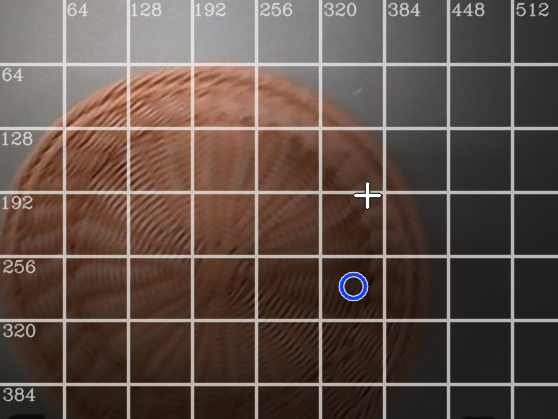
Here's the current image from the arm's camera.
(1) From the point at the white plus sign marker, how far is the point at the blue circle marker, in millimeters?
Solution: 76mm
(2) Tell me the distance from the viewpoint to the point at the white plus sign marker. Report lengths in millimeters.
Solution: 474mm
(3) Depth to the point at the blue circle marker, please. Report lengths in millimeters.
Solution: 512mm
